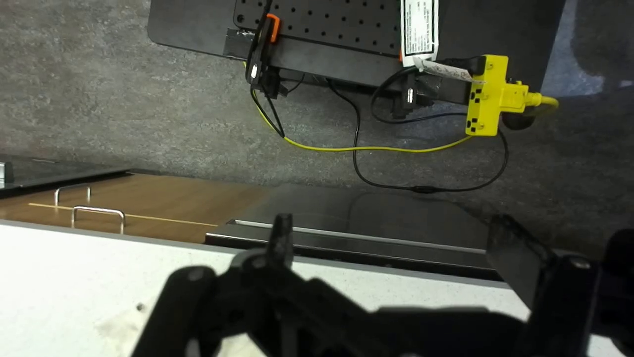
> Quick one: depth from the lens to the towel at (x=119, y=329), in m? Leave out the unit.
0.604
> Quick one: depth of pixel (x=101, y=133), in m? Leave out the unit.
1.490
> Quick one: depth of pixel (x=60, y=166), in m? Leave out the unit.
1.366
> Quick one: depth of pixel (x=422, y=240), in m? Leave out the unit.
0.680
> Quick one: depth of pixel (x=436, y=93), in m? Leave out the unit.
0.529
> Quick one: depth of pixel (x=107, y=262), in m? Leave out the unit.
0.588
